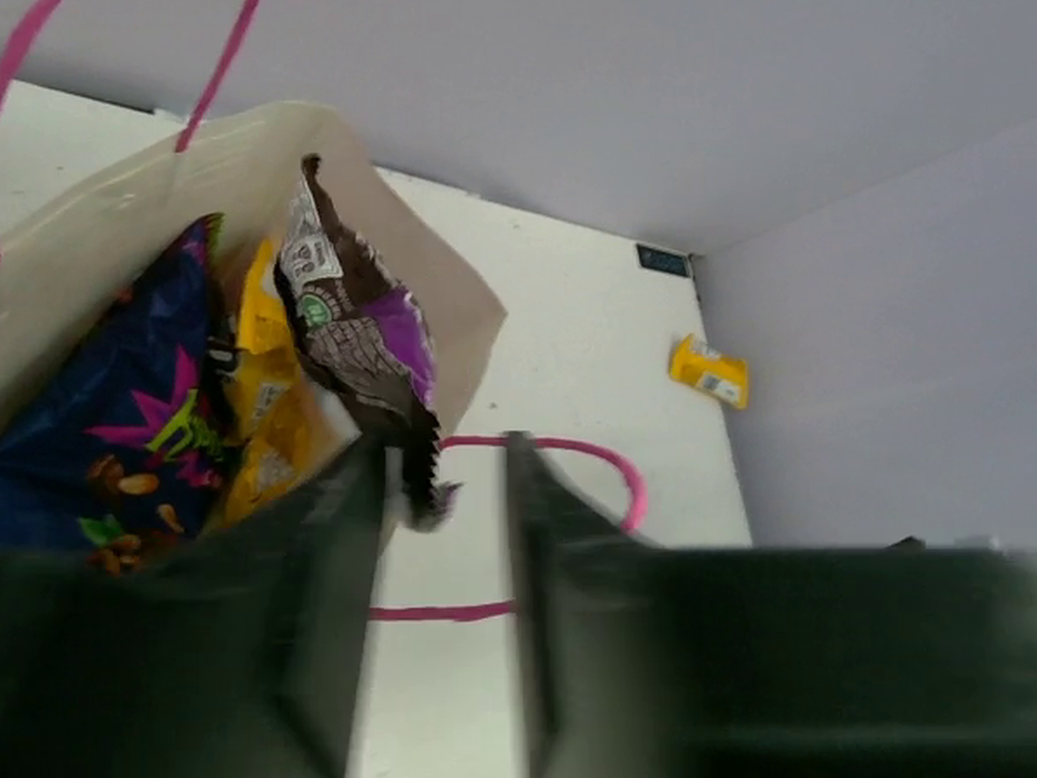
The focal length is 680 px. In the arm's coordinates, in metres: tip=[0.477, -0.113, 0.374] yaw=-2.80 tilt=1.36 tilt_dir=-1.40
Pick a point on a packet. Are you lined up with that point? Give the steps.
Packet: at (112, 464)
Where the gripper would land if lowered straight down: (89, 581)
Error right in the picture ≈ -0.021 m (as if seen from straight overhead; perspective puts the point's pixel right of the landing spot)
Error up in the picture ≈ 0.043 m
Picture right, in the arm's axes = (cos(yaw), sin(yaw)) = (cos(-2.80), sin(-2.80)) = (-0.942, -0.335)
Picture up, in the arm's axes = (-sin(yaw), cos(yaw)) = (0.335, -0.942)
Move = error right · picture right + error up · picture up = -0.021 · (-0.942, -0.335) + 0.043 · (0.335, -0.942) = (0.034, -0.033) m
Target = tip + move = (0.477, -0.113) + (0.034, -0.033) = (0.511, -0.146) m
Length of the move = √(0.034² + (-0.033)²) = 0.047 m
Lined up (within 0.02 m)? 0.047 ≥ 0.02, so no
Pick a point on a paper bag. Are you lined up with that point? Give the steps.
Paper bag: at (7, 322)
Where the gripper would land if lowered straight down: (89, 581)
Error right in the picture ≈ -0.080 m
Error up in the picture ≈ 0.067 m
Picture right, in the arm's axes = (cos(yaw), sin(yaw)) = (cos(-2.80), sin(-2.80)) = (-0.942, -0.335)
Picture up, in the arm's axes = (-sin(yaw), cos(yaw)) = (0.335, -0.942)
Move = error right · picture right + error up · picture up = -0.080 · (-0.942, -0.335) + 0.067 · (0.335, -0.942) = (0.098, -0.036) m
Target = tip + move = (0.477, -0.113) + (0.098, -0.036) = (0.575, -0.149) m
Length of the move = √(0.098² + (-0.036)²) = 0.104 m
Lined up (within 0.02 m)? 0.104 ≥ 0.02, so no
